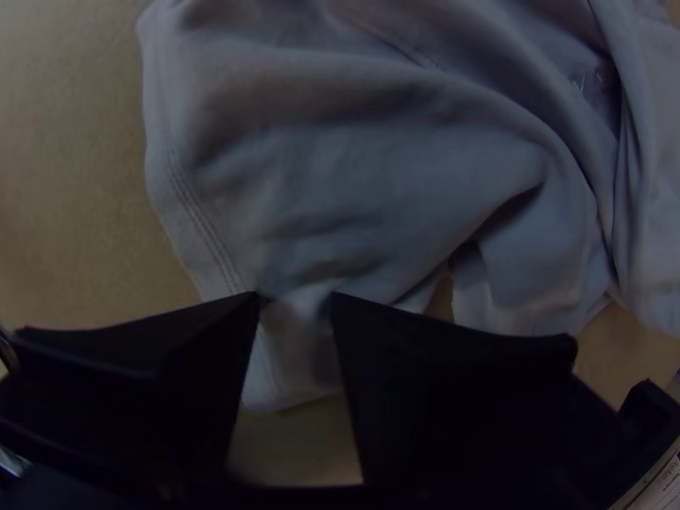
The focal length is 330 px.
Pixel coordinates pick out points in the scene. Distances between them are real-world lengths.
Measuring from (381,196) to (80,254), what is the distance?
0.123 metres

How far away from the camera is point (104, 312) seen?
115mm

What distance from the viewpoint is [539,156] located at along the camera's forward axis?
9.2 centimetres

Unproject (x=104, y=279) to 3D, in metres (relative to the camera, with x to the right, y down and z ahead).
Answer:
(-0.098, 0.013, 0.110)

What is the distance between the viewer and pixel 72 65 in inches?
3.09

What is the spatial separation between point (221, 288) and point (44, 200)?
9.3 centimetres

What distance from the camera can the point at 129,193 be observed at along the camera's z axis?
100 millimetres

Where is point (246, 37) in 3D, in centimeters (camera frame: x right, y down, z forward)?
(-2.6, -6.3, 7.6)

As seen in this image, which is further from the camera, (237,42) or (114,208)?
(114,208)

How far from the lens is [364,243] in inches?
3.93

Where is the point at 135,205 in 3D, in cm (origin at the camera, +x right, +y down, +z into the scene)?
(-7.5, -1.7, 10.2)

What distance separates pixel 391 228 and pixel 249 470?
164mm

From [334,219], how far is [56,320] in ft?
0.488

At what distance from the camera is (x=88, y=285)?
0.363 ft

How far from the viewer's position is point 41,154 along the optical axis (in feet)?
0.291

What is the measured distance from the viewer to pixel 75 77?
81 mm

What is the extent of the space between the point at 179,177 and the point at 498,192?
9.8 cm

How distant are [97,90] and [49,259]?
8.1 centimetres

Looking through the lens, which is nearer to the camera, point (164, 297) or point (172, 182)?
point (172, 182)

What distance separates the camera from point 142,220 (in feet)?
0.341

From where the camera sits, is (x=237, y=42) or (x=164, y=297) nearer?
(x=237, y=42)
